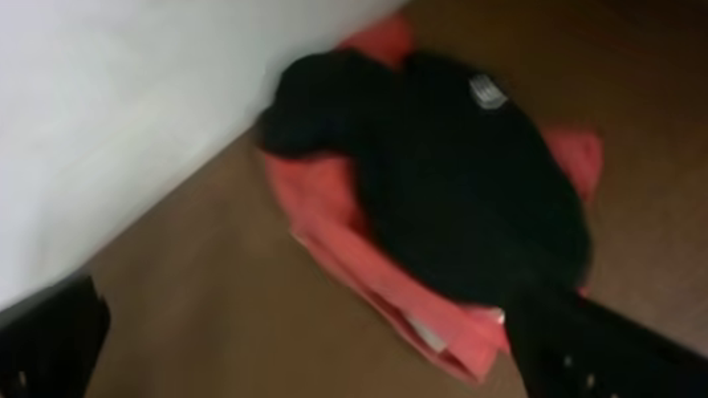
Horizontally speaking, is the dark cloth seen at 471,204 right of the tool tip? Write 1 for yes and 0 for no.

1

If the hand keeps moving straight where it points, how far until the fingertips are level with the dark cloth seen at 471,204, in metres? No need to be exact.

0.21 m

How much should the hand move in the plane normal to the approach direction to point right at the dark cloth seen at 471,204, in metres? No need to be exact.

right by 0.12 m, down by 0.07 m

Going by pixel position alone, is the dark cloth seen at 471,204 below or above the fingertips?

above

